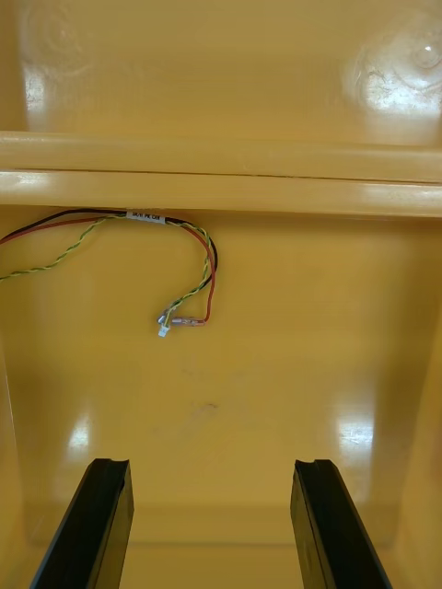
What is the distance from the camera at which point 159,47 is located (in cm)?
20.1

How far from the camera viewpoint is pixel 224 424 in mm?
267

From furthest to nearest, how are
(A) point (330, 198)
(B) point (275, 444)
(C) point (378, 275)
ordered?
(B) point (275, 444) > (C) point (378, 275) > (A) point (330, 198)

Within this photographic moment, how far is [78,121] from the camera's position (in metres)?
0.210

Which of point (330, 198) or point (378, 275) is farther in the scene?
point (378, 275)

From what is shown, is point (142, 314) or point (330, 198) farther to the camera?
point (142, 314)

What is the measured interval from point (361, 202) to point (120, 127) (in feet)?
0.466

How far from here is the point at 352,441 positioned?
10.81 inches

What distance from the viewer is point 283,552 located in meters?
0.299

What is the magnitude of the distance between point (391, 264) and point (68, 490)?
290 millimetres

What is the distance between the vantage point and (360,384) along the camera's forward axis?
0.859ft

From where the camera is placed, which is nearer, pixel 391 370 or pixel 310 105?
pixel 310 105

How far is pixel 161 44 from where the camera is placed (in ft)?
0.658

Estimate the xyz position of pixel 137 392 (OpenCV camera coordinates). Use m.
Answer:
(-0.054, 0.070, 0.258)

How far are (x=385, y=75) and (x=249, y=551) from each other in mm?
359

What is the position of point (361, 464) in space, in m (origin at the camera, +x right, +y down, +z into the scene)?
(0.115, 0.132, 0.280)

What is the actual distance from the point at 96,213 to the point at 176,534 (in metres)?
0.258

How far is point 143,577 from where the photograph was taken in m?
0.288

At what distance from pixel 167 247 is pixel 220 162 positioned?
0.285ft

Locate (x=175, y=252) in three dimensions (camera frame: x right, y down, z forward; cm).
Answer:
(-2.4, -2.7, 23.3)

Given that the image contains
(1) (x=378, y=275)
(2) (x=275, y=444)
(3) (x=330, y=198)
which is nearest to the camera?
(3) (x=330, y=198)

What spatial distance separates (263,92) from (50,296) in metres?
0.183

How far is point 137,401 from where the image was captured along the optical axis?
0.853 feet
